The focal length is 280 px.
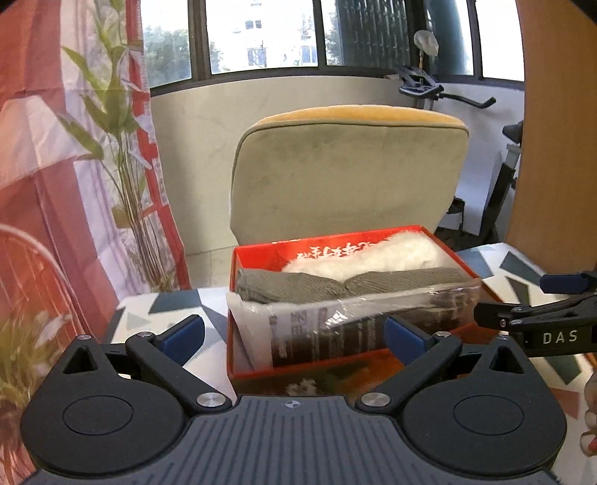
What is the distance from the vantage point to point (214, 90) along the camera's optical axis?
1.321 metres

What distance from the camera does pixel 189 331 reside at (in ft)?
0.390

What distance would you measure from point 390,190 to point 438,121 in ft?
0.473

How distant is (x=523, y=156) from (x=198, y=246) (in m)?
1.741

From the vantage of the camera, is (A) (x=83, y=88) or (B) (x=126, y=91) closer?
(A) (x=83, y=88)

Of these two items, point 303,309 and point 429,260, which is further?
point 429,260

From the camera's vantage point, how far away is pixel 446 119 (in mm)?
361

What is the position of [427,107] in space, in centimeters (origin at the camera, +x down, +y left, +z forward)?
(-77.3, -71.2, 121.8)

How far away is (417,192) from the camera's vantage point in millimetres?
453

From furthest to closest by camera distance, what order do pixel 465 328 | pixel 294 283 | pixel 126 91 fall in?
pixel 126 91
pixel 294 283
pixel 465 328

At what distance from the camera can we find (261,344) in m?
0.246

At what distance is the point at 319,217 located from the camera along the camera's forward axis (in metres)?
0.462

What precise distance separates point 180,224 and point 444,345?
1740 millimetres

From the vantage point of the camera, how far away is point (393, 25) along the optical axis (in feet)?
4.714

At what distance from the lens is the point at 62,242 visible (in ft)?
1.110

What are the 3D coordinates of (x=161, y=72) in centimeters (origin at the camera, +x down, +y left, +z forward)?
(-109.8, 81.3, 129.6)

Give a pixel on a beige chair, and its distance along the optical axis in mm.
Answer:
(347, 175), 406 mm

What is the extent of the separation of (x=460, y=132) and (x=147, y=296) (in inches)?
26.73
